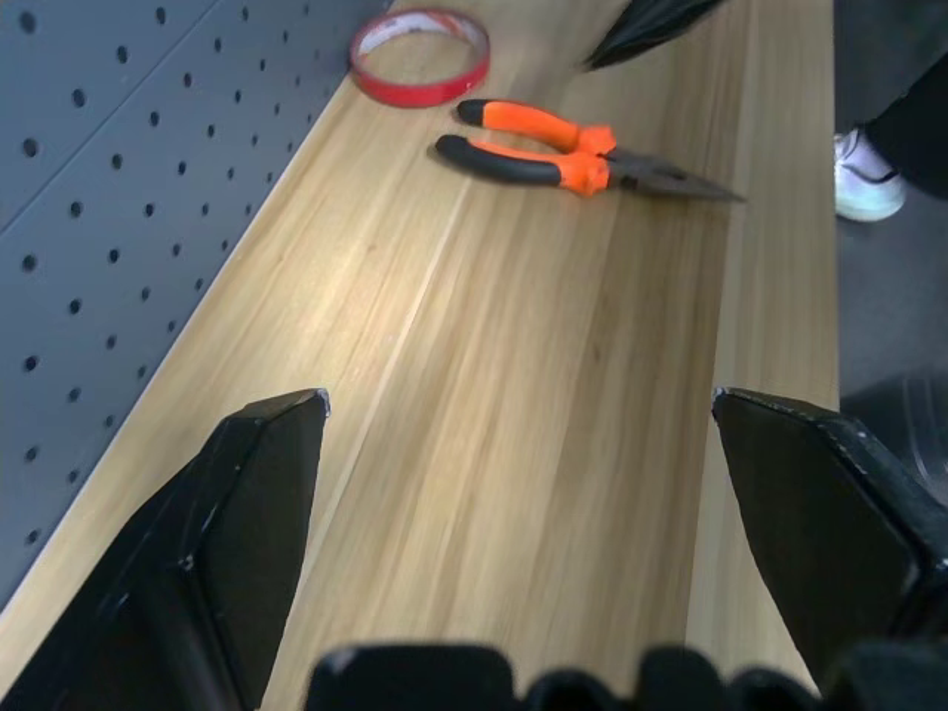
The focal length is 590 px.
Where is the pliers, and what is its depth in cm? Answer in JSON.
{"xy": [590, 166], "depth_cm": 30.4}
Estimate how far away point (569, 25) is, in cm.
38.6
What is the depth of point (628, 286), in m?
0.285
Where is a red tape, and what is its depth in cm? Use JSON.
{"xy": [452, 22], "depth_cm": 38.3}
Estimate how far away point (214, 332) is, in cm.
26.6
